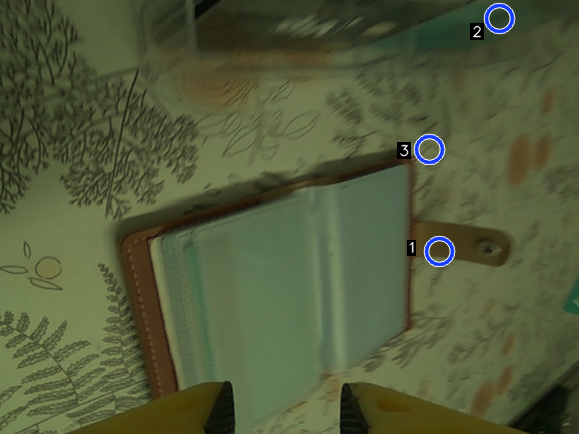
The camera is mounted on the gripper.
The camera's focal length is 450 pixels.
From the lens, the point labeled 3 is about 26 cm away.
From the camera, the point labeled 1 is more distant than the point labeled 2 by 7 cm.
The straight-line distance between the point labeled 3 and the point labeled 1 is 6 cm.
